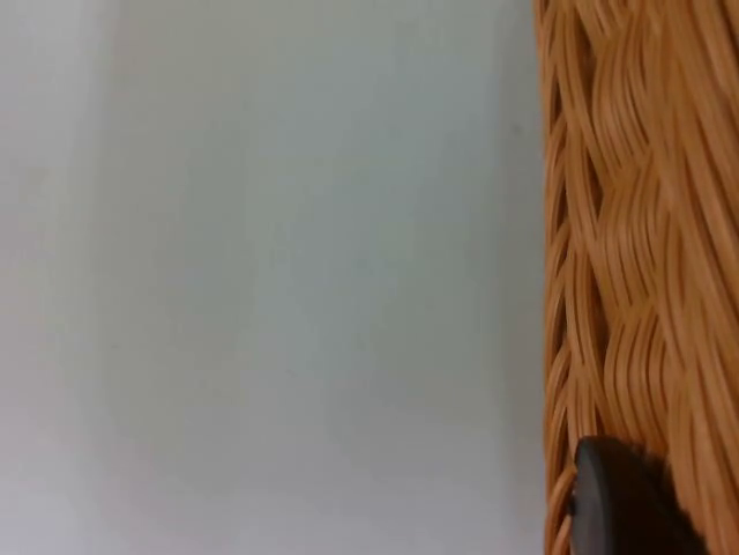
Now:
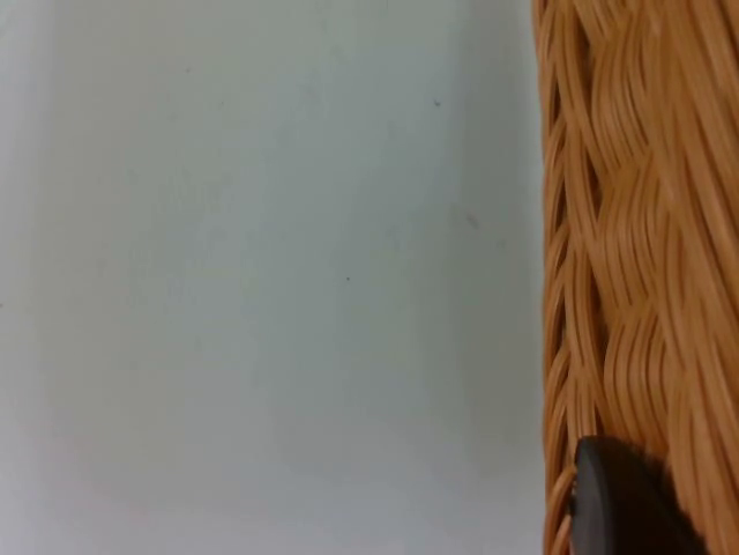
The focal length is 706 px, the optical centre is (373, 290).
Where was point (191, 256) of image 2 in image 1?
[273, 289]
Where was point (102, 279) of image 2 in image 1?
[194, 315]
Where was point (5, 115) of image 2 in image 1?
[101, 167]
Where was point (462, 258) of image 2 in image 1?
[534, 276]
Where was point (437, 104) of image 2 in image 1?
[504, 125]
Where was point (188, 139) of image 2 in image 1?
[267, 178]
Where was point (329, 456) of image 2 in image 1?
[409, 475]
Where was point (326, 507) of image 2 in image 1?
[407, 525]
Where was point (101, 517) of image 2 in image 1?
[201, 537]
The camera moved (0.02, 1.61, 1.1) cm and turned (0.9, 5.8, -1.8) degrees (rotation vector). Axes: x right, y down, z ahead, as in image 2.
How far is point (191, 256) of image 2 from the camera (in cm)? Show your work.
Match in image 1: (273, 289)
Lens distortion: small
With the camera's turn undone = (273, 289) rotated by (-0.9, -5.8, 1.8) degrees = (199, 296)
Shift in y = 296 - 256 = 40 px
Pixels from centre = 296 - 290 = 6 px
Depth = (focal length × move down - pixels from centre × move ahead) / shift = (706 × 1.61 - 6 × 1.1) / 40 = (1136.66 - 6.6) / 40 = 1130.06 / 40 = 28.3 cm
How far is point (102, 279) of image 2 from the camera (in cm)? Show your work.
Match in image 1: (194, 315)
Lens distortion: small
With the camera's turn undone = (194, 315) rotated by (-0.9, -5.8, 1.8) degrees = (115, 320)
Shift in y = 320 - 279 = 41 px
Pixels from centre = 320 - 290 = 30 px
Depth = (focal length × move down - pixels from centre × move ahead) / shift = (706 × 1.61 - 30 × 1.1) / 41 = (1136.66 - 33) / 41 = 1103.66 / 41 = 26.9 cm
